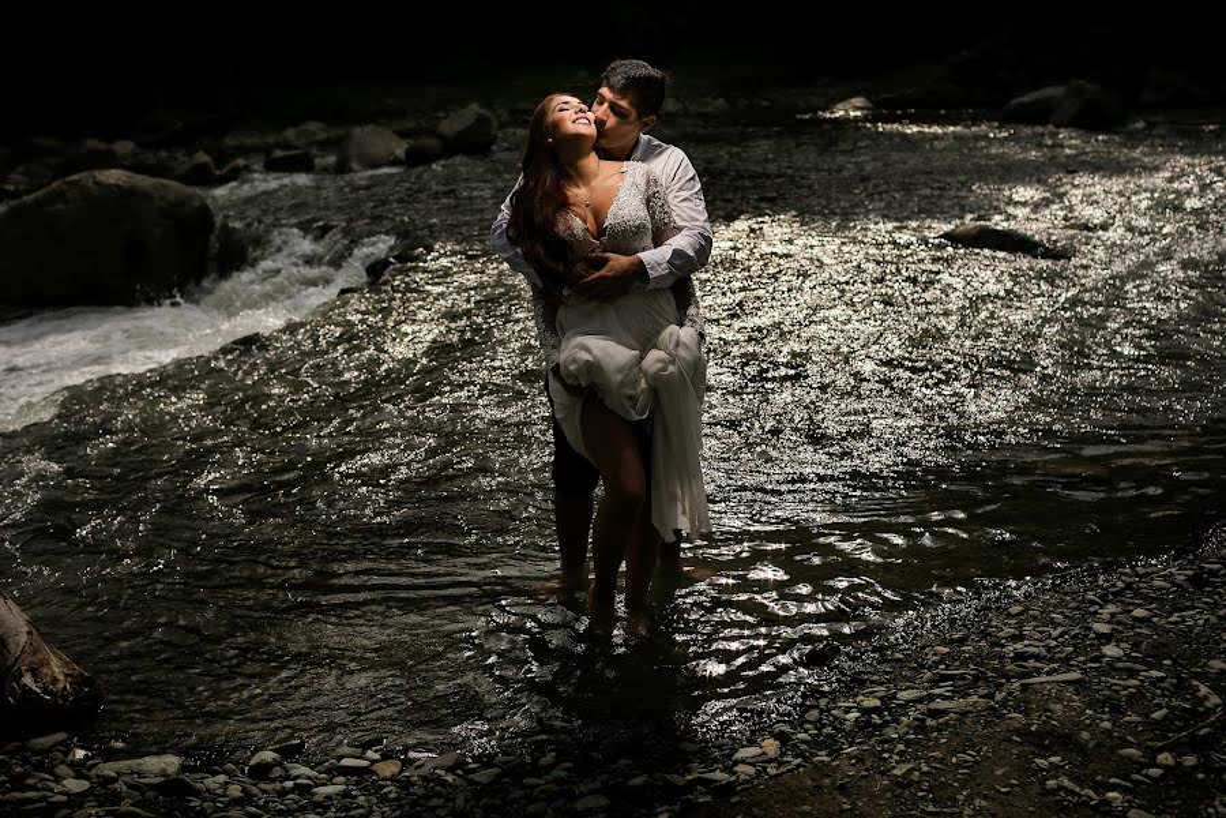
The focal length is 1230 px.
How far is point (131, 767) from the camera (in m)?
4.285
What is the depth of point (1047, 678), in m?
4.465
